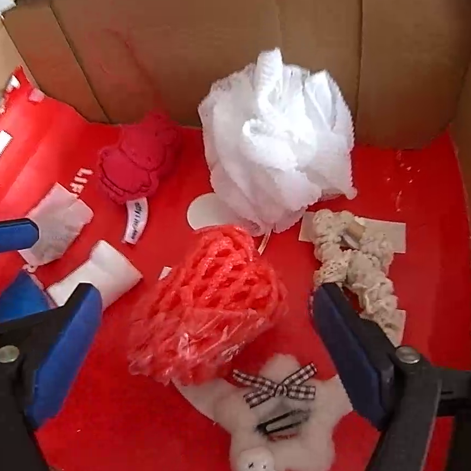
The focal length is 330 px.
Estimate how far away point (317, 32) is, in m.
0.165
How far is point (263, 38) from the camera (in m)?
0.180
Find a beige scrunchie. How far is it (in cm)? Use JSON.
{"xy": [357, 268], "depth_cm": 14.4}
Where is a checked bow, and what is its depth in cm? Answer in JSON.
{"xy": [280, 389], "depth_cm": 12.6}
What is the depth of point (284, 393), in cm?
12.4
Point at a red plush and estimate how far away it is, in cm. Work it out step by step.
Location: (140, 160)
Opposite edges: (115, 141), (166, 176)
Apparent size = sqrt((166 - 115)^2 + (176 - 141)^2) = 62 px
True size: about 4.3 cm
Distance = focal length * true size / apparent size = 330 * 4.3 / 62 = 22.9 cm
